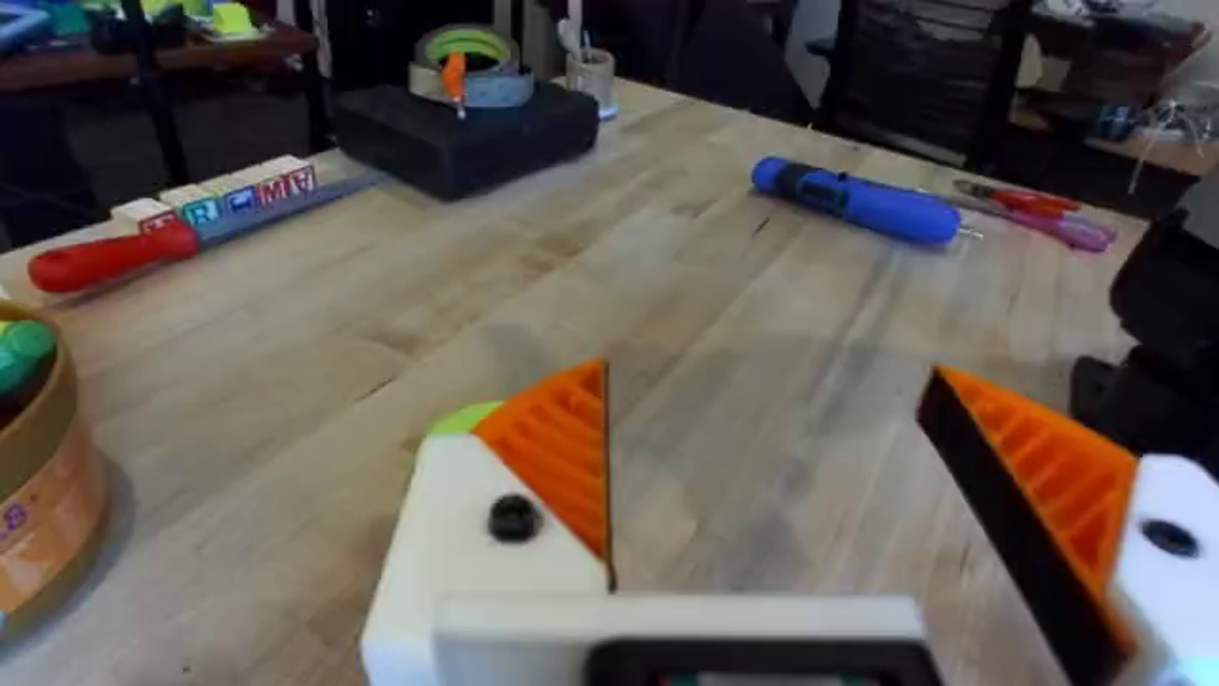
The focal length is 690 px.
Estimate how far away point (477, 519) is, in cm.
11.4
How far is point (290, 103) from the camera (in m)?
3.025
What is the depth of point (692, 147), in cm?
83.8
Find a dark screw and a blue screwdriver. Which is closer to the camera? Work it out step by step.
Dark screw: at (515, 523), depth ≈ 11.2 cm
Blue screwdriver: at (907, 216), depth ≈ 66.0 cm
Comparison: 11.2 < 66.0
Closer: dark screw
